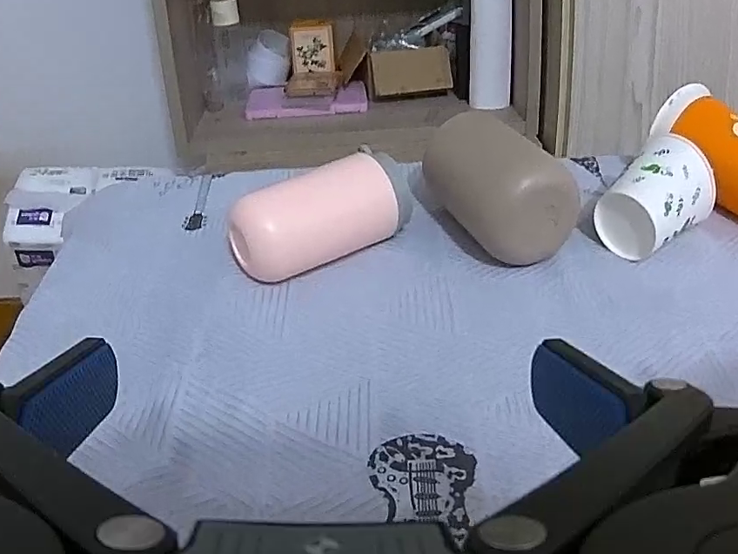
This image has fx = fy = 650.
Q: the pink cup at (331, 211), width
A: 59 millimeters.
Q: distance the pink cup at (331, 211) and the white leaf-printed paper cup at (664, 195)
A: 224 millimeters.
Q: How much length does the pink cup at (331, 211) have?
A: 123 millimeters.
